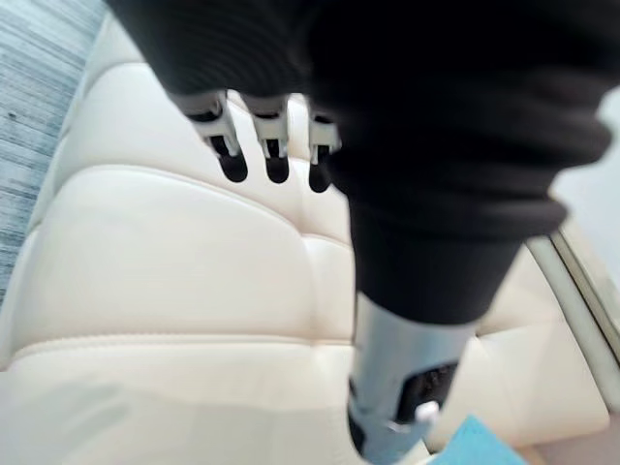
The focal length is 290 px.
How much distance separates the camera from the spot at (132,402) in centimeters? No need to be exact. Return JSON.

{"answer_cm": 20}

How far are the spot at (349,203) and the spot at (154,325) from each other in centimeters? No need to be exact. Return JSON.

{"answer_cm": 23}

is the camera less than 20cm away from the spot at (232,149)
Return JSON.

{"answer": true}

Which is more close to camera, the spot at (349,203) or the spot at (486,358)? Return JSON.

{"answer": "spot at (349,203)"}

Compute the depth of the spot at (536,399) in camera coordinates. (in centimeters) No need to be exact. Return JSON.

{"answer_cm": 50}

